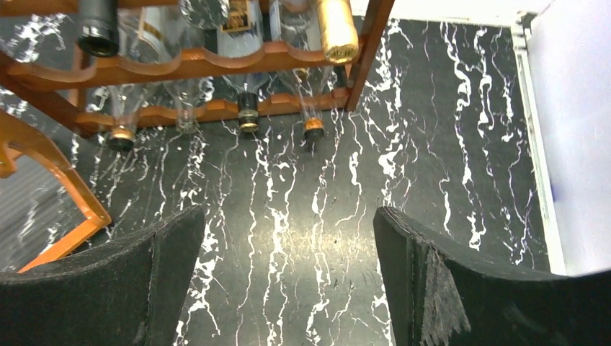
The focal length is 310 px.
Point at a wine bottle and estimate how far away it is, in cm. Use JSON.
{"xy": [200, 19], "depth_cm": 22.7}
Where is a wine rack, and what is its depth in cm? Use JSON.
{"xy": [34, 81], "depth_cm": 35.3}
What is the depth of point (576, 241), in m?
0.458
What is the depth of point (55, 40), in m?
0.535
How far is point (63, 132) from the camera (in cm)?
48.5
